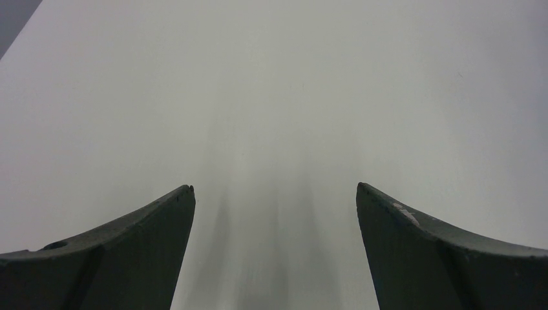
the point at (x=0, y=100) z distance from camera: 10 inches
the point at (x=14, y=145) depth: 9 inches
dist the point at (x=368, y=236) to the point at (x=137, y=95): 9 inches
the point at (x=137, y=95) camera range: 10 inches
